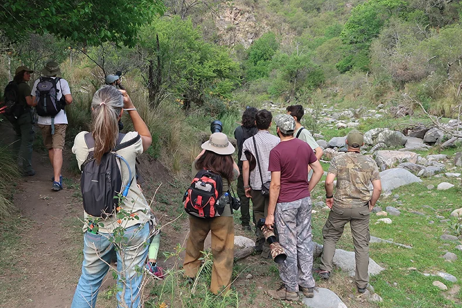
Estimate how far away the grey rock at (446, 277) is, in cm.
475.2
